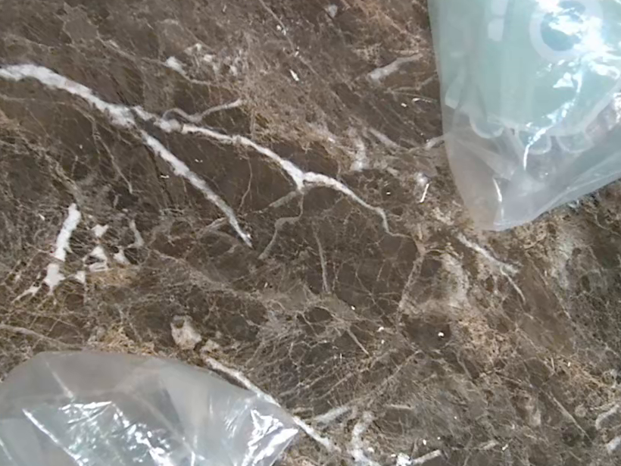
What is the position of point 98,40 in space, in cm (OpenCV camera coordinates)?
(-11.1, -9.4, 25.9)

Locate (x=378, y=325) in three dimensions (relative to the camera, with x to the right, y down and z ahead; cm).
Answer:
(3.7, 5.0, 29.3)

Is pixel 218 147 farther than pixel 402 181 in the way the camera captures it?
No

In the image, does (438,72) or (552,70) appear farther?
(438,72)

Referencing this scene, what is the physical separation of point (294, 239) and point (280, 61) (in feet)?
0.324

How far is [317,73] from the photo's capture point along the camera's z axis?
306 millimetres

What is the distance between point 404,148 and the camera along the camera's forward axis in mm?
319

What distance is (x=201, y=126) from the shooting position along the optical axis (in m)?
0.273

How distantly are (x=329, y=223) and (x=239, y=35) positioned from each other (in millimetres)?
113

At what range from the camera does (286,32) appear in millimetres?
302

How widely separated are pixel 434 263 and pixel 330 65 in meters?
0.128

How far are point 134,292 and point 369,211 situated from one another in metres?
0.140

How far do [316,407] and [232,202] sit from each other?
0.112 m

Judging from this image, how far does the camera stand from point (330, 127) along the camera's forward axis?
303mm

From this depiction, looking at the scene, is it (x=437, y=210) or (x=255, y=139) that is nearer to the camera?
(x=255, y=139)

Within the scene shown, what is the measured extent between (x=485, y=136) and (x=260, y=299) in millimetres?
152

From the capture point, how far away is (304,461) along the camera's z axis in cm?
26.5

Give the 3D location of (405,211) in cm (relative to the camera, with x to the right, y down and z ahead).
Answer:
(5.6, -1.2, 31.2)

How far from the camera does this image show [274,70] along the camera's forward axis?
29.6 centimetres

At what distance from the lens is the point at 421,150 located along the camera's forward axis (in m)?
0.324

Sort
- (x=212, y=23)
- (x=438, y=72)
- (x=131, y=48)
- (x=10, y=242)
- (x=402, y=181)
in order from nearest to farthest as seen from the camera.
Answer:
(x=10, y=242) < (x=131, y=48) < (x=212, y=23) < (x=402, y=181) < (x=438, y=72)

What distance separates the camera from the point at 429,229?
316 millimetres

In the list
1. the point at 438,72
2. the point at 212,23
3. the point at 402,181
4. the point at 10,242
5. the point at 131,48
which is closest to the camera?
the point at 10,242
